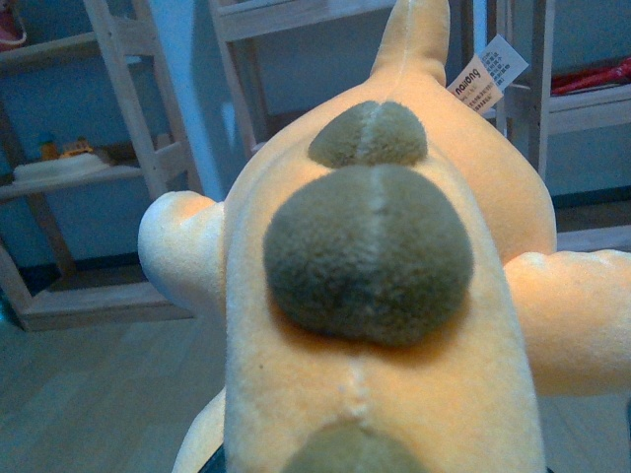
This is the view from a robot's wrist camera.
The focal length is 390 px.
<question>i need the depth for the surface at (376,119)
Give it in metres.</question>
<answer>It's roughly 0.070 m from the lens.</answer>
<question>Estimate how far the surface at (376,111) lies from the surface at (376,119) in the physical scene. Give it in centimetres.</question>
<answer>The distance is about 0.2 cm.</answer>
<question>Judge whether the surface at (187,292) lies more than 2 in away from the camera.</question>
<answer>yes</answer>
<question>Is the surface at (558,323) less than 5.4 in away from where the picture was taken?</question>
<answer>yes</answer>
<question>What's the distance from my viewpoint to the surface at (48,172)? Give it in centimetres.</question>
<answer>About 104.5 cm.</answer>
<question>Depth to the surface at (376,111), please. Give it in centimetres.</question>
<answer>It's about 7.1 cm away.</answer>
